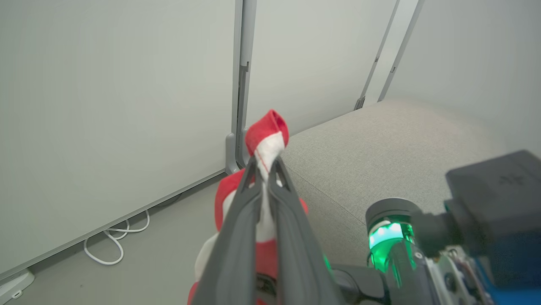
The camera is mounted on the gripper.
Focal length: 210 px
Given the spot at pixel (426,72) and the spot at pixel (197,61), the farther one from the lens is the spot at pixel (426,72).
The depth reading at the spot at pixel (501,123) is 100.7 cm.
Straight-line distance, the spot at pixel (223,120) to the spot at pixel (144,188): 34.0 cm.
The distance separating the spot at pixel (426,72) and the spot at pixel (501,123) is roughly 45.8 cm.
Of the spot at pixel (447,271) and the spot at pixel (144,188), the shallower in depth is the spot at pixel (447,271).
